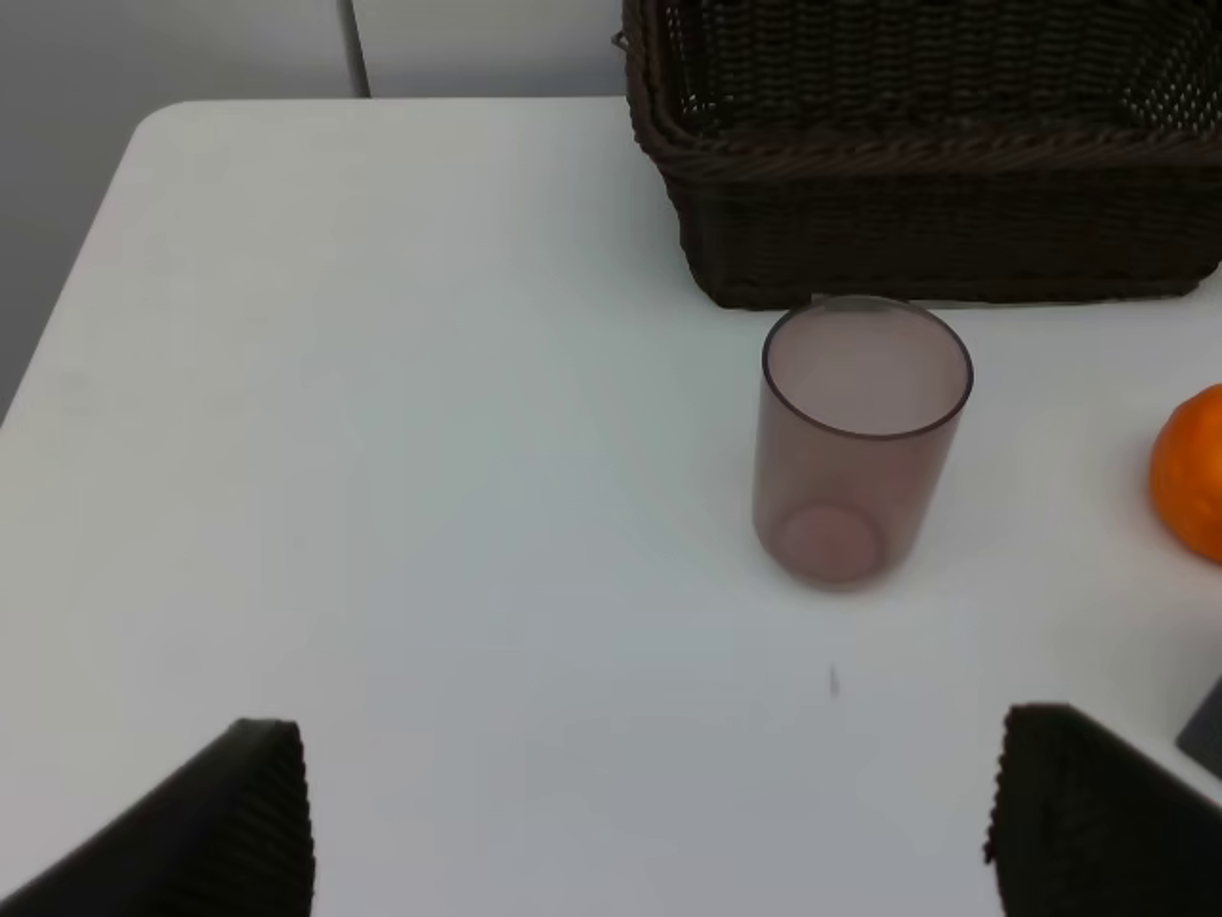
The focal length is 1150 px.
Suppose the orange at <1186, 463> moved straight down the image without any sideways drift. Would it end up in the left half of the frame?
no
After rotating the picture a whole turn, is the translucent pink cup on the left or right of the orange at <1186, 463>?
left
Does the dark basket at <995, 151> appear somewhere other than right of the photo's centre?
no
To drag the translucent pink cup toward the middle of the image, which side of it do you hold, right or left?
left
